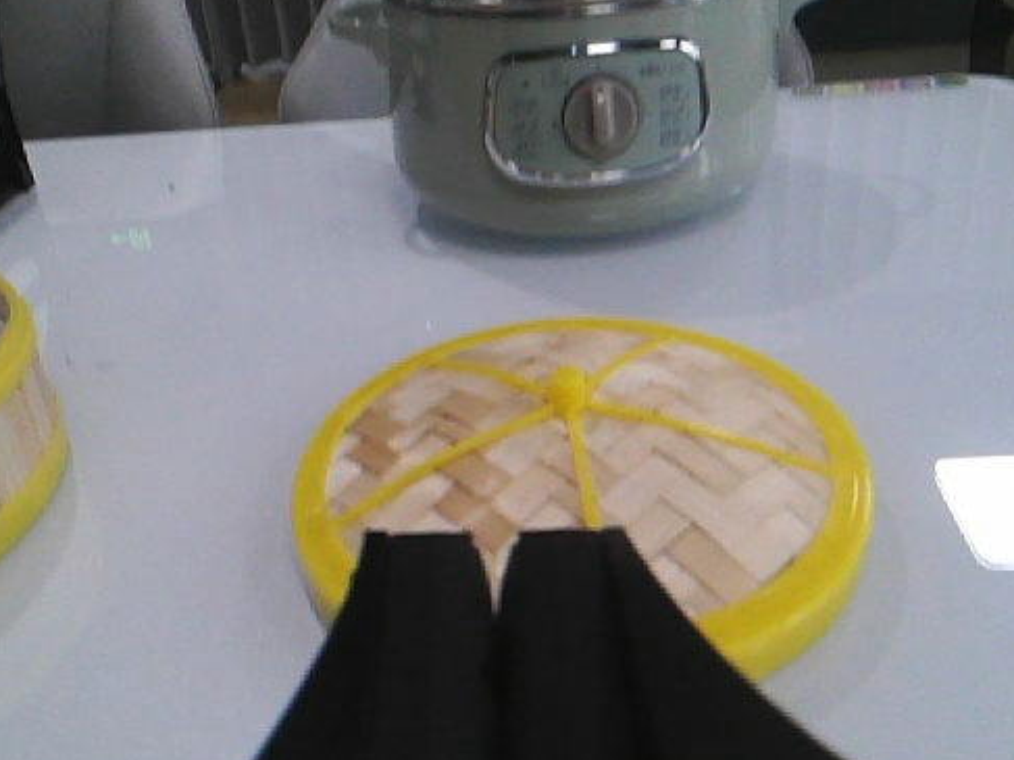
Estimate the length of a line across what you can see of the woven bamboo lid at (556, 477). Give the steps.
Actual span ≈ 21.4 cm
Edge pixels: (313, 442), (870, 524)
Apparent span = √((870 - 313)² + (524 - 442)²) = 563 px
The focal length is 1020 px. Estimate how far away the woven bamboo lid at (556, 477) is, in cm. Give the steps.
Distance = focal length × actual span / apparent span = 1020 × 21.4 / 563 = 38.8 cm
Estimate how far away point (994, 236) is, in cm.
58.9
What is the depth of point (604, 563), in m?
0.105
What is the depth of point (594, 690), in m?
0.087
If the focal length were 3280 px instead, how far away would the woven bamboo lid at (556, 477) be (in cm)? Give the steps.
Distance = focal length × actual span / apparent span = 3280 × 21.4 / 563 = 124.7 cm
